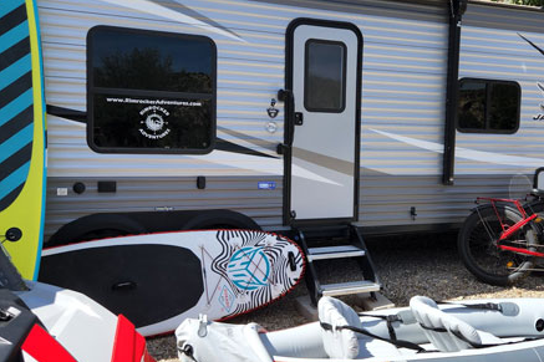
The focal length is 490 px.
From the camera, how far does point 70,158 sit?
153 inches

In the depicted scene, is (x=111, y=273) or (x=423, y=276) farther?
(x=423, y=276)

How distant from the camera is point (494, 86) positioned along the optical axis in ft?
15.8

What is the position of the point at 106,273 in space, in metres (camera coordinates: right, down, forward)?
(-1.17, 0.65, 3.75)

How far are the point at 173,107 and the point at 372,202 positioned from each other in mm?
2005

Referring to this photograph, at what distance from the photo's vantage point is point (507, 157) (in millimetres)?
4959

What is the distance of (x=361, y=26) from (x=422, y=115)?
1.05 meters

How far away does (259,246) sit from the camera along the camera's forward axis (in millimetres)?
4056

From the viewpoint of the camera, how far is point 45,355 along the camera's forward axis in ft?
4.67

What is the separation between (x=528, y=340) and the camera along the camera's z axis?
3.08 meters

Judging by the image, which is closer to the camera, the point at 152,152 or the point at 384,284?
the point at 152,152

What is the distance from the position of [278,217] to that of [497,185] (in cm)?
239

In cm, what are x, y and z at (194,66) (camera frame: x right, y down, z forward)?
(-63, -94, 409)

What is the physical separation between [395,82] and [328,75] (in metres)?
0.69

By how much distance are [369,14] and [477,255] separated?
2723 millimetres

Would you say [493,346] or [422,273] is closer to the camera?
[493,346]

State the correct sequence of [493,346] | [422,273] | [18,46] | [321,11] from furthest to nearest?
1. [422,273]
2. [321,11]
3. [18,46]
4. [493,346]

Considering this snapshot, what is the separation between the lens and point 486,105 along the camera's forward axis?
4.82 m

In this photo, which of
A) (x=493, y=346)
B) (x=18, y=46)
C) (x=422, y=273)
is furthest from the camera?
(x=422, y=273)

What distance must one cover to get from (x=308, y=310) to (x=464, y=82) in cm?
268

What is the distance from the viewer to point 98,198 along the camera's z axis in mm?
3996

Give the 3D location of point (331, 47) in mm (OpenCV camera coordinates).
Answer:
(546, -1216, 4402)

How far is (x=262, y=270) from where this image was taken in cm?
403
